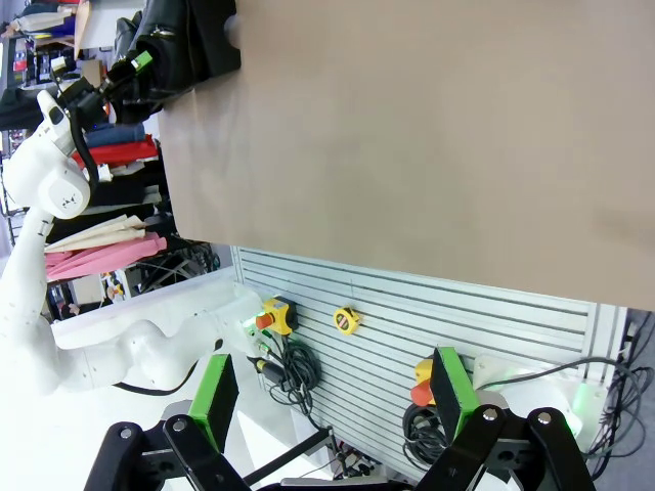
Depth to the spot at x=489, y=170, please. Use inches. 14.5
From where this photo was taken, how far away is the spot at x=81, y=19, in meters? 2.630
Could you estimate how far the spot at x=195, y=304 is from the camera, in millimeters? 2092
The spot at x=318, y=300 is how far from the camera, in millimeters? 889
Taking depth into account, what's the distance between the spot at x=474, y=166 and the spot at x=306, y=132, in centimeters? 28.1
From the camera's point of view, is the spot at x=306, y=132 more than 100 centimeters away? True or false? False
